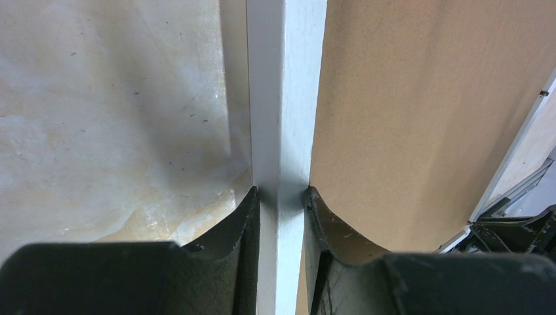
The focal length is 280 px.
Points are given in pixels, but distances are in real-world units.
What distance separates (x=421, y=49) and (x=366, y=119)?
0.057 m

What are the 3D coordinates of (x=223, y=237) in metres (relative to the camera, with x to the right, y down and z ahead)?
(-0.017, 0.023, 0.083)

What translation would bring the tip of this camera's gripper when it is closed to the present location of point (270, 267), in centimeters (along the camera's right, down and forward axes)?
(-0.7, 4.1, 0.7)

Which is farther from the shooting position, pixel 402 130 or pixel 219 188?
pixel 402 130

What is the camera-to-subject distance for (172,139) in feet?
0.371

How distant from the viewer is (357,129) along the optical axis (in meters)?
0.179

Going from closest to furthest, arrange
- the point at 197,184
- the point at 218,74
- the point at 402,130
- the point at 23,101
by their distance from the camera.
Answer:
the point at 23,101 → the point at 218,74 → the point at 197,184 → the point at 402,130

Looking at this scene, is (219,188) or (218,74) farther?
(219,188)

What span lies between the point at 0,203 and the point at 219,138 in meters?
0.076

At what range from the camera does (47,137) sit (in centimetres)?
8.9

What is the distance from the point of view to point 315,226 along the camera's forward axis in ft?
0.307

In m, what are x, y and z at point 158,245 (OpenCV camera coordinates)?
(-0.015, 0.011, 0.034)

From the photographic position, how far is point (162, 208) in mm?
127

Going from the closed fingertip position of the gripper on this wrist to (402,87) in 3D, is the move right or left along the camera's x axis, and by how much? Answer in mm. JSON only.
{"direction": "right", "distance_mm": 79}

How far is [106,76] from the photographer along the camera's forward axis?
0.090m

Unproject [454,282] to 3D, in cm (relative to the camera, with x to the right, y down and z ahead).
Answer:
(1.9, 1.4, 3.1)

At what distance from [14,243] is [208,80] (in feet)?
0.296

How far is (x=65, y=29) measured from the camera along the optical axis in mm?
79

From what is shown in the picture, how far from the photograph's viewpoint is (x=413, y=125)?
0.218 m

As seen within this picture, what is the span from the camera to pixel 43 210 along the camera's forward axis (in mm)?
99

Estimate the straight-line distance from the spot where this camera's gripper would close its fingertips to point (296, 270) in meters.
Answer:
0.050

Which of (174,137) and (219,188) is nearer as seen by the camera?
(174,137)

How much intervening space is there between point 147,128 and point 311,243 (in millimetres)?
74

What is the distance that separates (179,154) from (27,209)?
54 mm

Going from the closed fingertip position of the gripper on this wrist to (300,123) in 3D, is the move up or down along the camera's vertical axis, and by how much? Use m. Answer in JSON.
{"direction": "up", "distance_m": 0.033}

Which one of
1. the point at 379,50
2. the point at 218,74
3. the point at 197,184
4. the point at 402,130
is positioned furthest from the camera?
the point at 402,130
